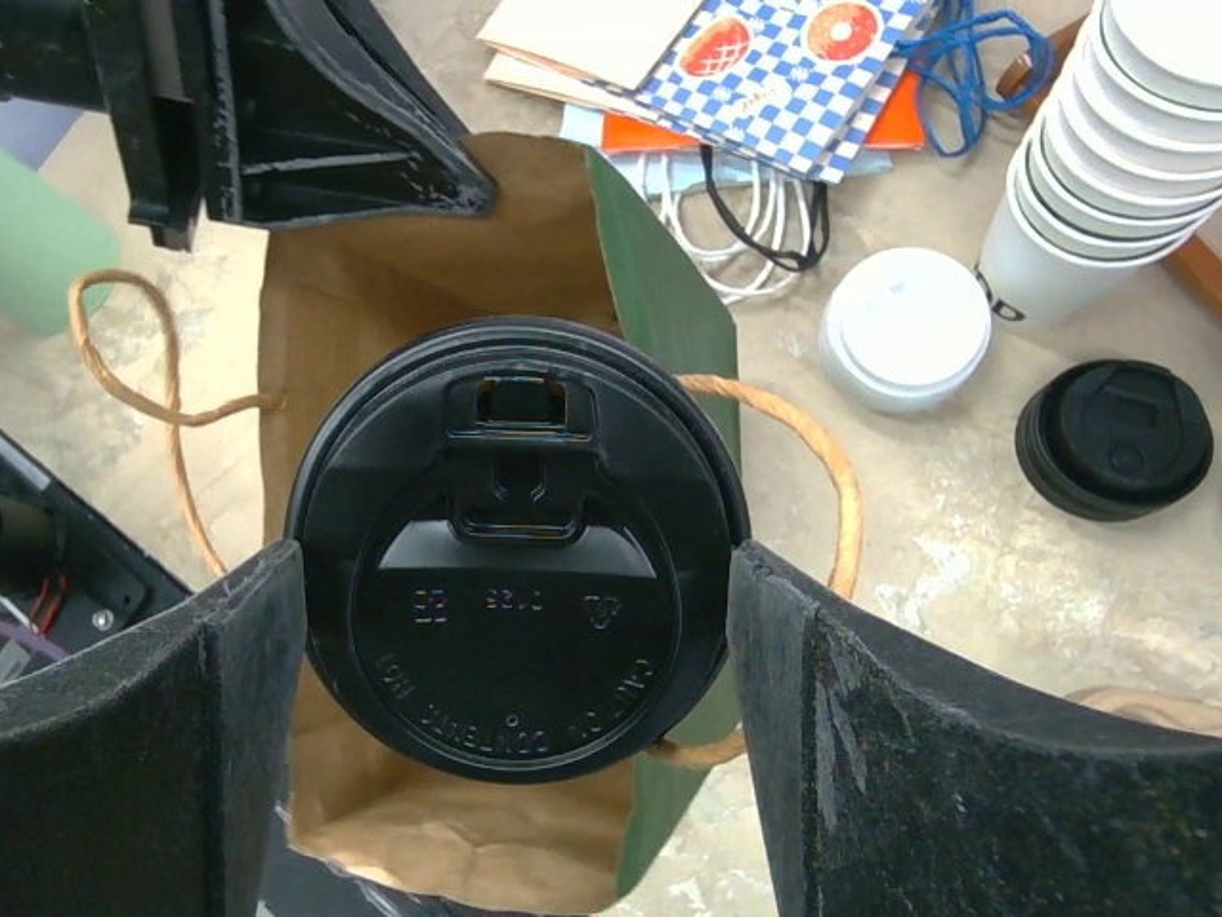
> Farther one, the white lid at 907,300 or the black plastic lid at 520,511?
the white lid
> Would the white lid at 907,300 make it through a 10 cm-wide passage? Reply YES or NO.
YES
